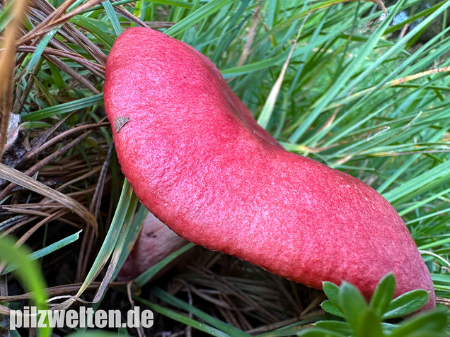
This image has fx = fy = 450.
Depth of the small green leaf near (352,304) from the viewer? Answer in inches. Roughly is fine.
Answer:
3
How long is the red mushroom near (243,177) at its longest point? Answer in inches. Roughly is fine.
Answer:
4
